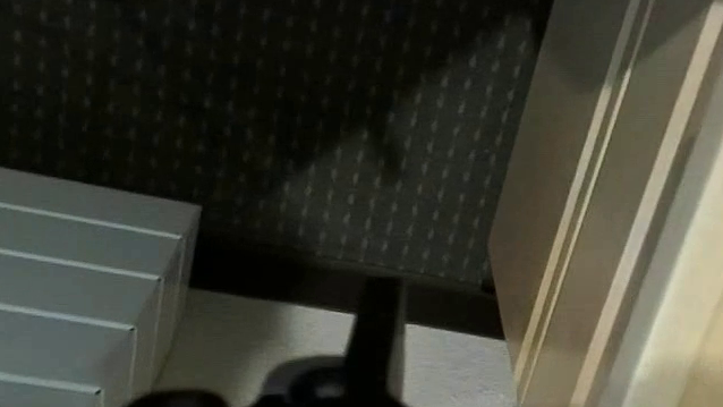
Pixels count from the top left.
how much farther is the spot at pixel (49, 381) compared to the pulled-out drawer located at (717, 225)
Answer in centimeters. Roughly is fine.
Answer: 33 centimeters
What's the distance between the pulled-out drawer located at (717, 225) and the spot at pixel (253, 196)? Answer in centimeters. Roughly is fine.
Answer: 81 centimeters
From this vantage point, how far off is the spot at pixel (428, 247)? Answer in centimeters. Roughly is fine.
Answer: 102 centimeters
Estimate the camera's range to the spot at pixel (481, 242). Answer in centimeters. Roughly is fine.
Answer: 101 centimeters
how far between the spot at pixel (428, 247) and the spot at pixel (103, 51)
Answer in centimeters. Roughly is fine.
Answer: 42 centimeters
